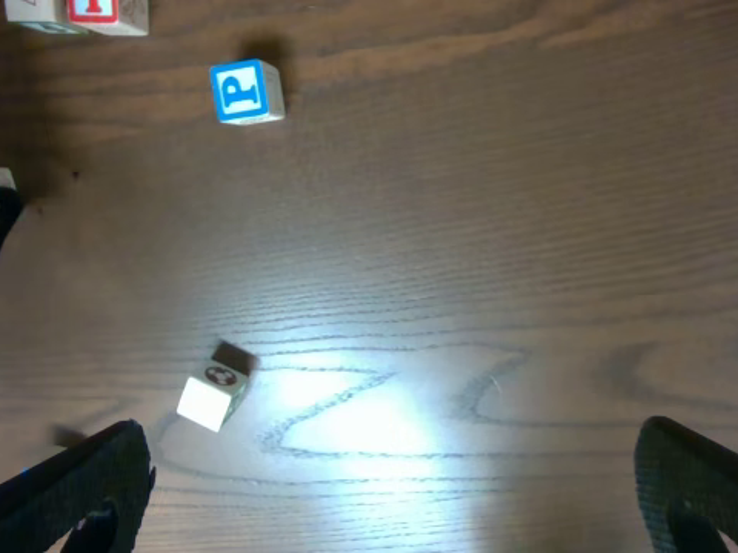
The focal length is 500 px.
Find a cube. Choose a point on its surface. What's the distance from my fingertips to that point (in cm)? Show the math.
Where the fingertips would meet: pixel (383, 457), depth ≈ 9.5 cm
Cube: pixel (246, 89), depth ≈ 27.1 cm
Ahead = object depth - fingertip depth = 27.1 - 9.5 = 17.6 cm
Right of the fingertips ≈ -7.5 cm
Down from the fingertips ≈ -13.5 cm
Straight-line distance = sqrt(ahead^2 + right^2 + down^2) = sqrt(17.6^2 + (-7.5)^2 + (-13.5)^2) = 23.4 cm
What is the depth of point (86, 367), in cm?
36.1
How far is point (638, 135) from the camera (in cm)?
27.9
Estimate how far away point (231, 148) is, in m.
0.310
